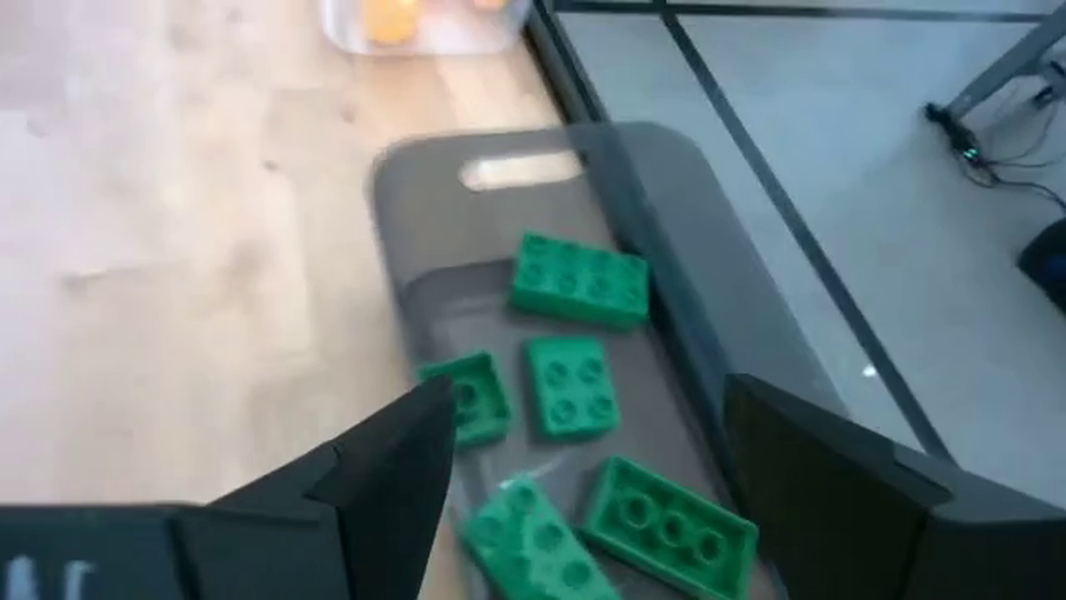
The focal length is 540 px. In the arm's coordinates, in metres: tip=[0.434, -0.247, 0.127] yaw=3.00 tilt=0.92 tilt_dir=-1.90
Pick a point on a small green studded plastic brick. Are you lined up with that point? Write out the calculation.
Small green studded plastic brick: pixel (568, 359)
Spot straight below the gripper: (495, 495)
Error right in the image ≈ 0.029 m
Error up in the image ≈ 0.058 m
Image right, in the arm's axes = (cos(yaw), sin(yaw)) = (cos(3.00), sin(3.00)) = (-0.990, 0.141)
Image up, in the arm's axes = (-sin(yaw), cos(yaw)) = (-0.141, -0.990)
Move = error right × image right + error up × image up = 0.029 × (-0.990, 0.141) + 0.058 × (-0.141, -0.990) = (-0.037, -0.053) m
Goal = tip + move = (0.434, -0.247) + (-0.037, -0.053) = (0.397, -0.300) m
Length of the move = √((-0.037)² + (-0.053)²) = 0.065 m
Lined up (within 0.02 m)? 0.065 ≥ 0.02, so no
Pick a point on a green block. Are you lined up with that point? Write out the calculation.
Green block: pixel (653, 524)
Spot straight below the gripper: (495, 495)
Error right in the image ≈ 0.061 m
Error up in the image ≈ -0.007 m
Image right, in the arm's axes = (cos(yaw), sin(yaw)) = (cos(3.00), sin(3.00)) = (-0.990, 0.141)
Image up, in the arm's axes = (-sin(yaw), cos(yaw)) = (-0.141, -0.990)
Move = error right × image right + error up × image up = 0.061 × (-0.990, 0.141) + (-0.007) × (-0.141, -0.990) = (-0.059, 0.016) m
Goal = tip + move = (0.434, -0.247) + (-0.059, 0.016) = (0.375, -0.231) m
Length of the move = √((-0.059)² + 0.016²) = 0.061 m
Lined up (within 0.02 m)? 0.061 ≥ 0.02, so no
